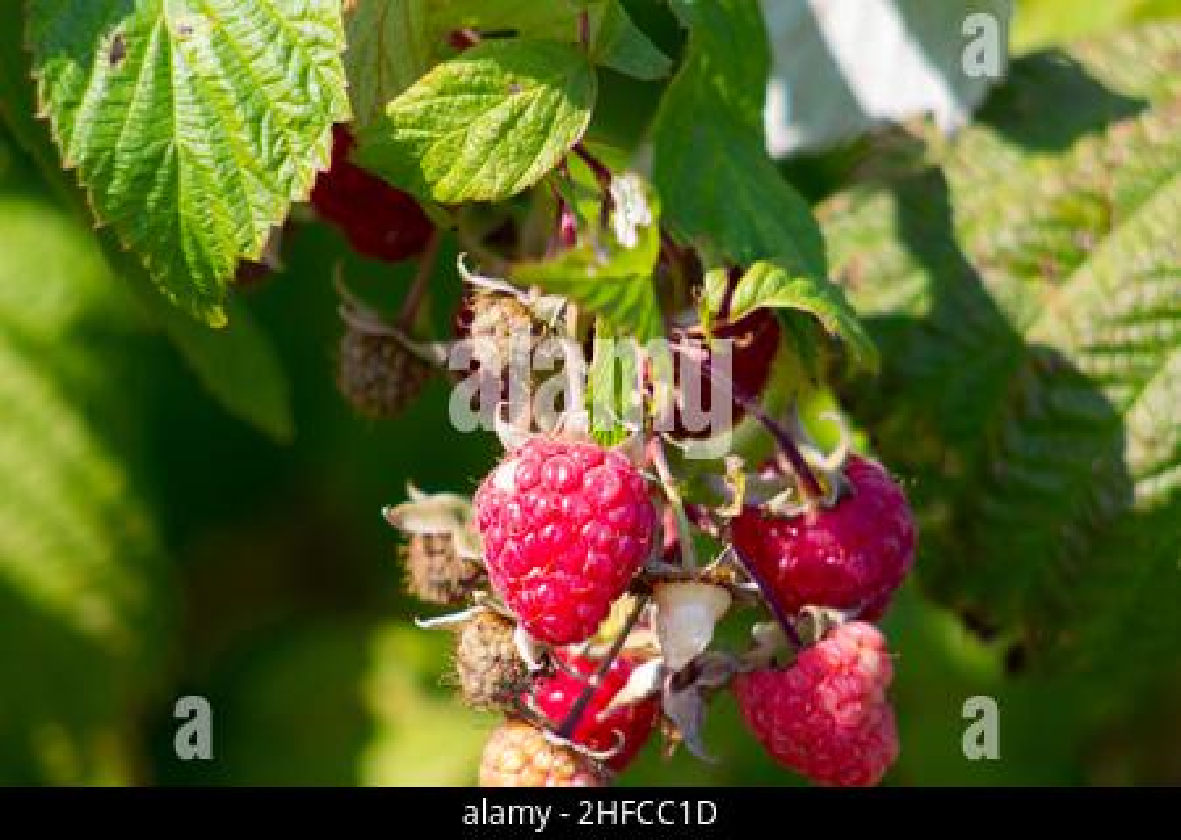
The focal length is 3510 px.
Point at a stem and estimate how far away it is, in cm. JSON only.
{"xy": [599, 673], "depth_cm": 38.0}
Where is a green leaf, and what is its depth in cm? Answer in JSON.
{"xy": [484, 122], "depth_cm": 37.2}
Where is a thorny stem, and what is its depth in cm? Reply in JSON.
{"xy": [767, 423], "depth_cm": 37.9}
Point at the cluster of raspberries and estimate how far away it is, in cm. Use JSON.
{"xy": [602, 557], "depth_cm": 36.7}
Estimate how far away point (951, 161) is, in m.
0.466
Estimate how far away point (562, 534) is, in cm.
36.9
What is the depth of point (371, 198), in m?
0.413
